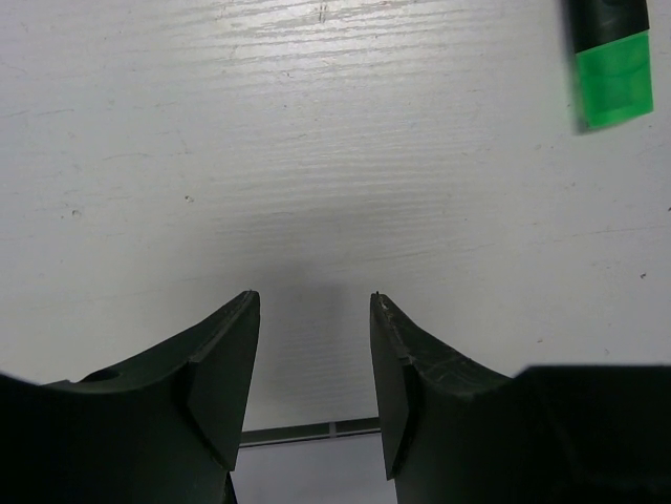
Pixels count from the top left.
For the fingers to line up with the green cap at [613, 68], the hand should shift 120 millimetres right.
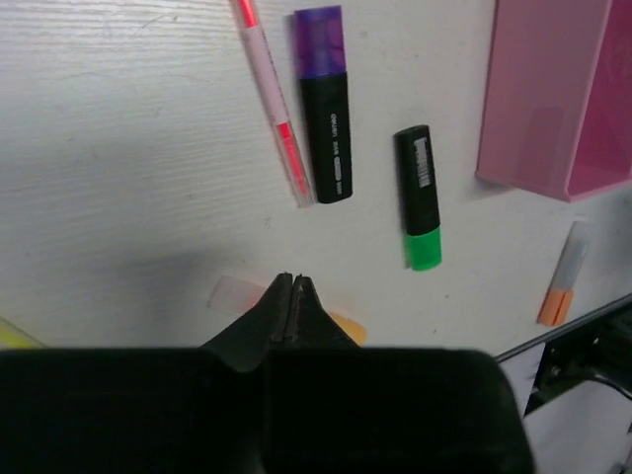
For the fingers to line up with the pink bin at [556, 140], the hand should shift 158 millimetres right.
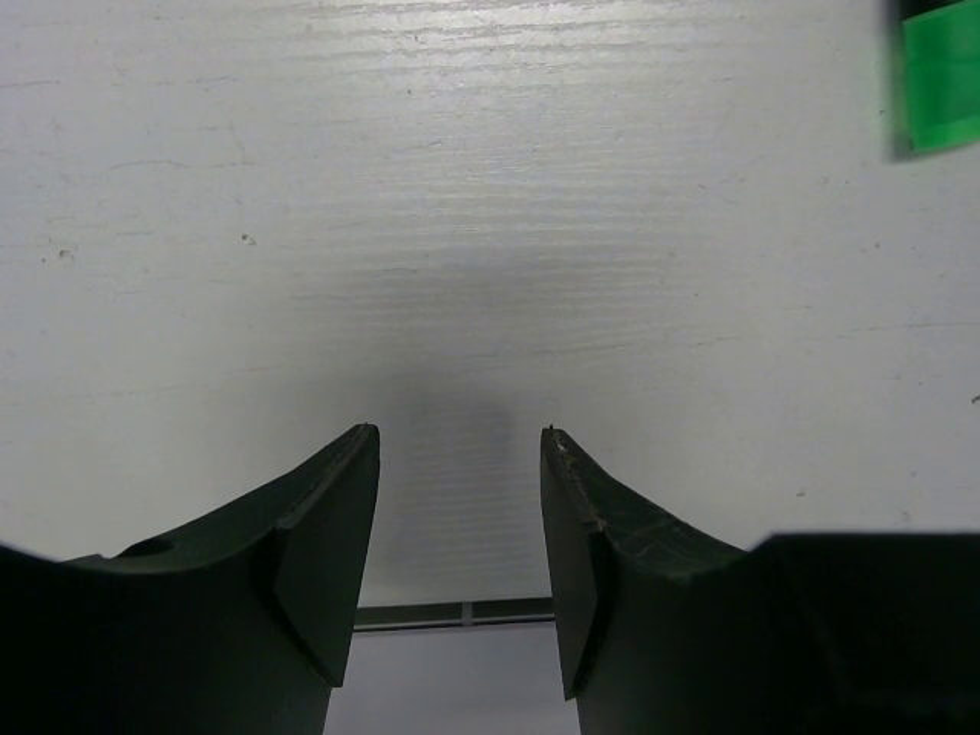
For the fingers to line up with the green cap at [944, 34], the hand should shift 115 millimetres right.
